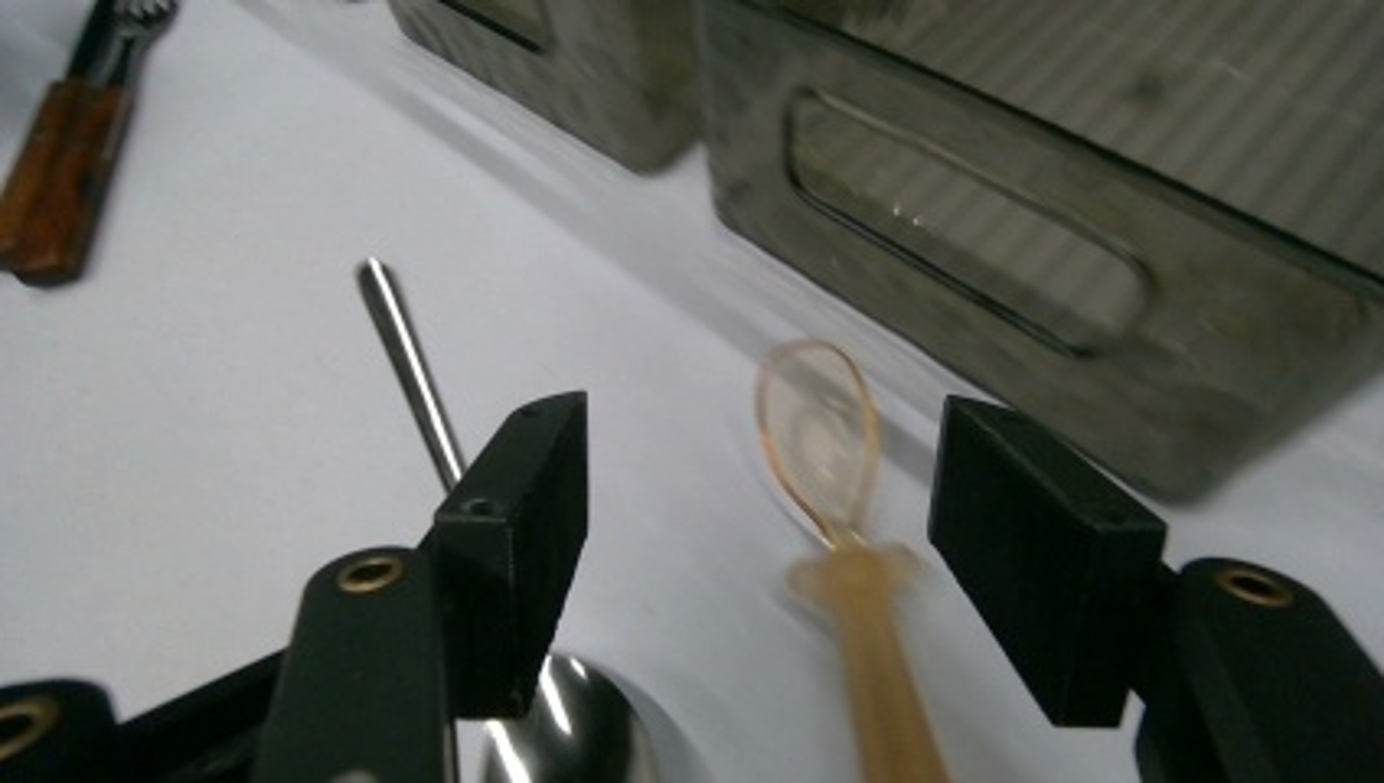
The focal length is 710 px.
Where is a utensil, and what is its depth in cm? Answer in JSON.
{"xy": [814, 406], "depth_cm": 18.1}
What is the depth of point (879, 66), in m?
0.133
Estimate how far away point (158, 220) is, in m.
0.248
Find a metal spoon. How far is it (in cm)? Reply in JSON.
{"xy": [579, 742], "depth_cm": 13.4}
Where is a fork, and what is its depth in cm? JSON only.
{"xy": [44, 262], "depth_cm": 22.8}
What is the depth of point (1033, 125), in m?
0.119
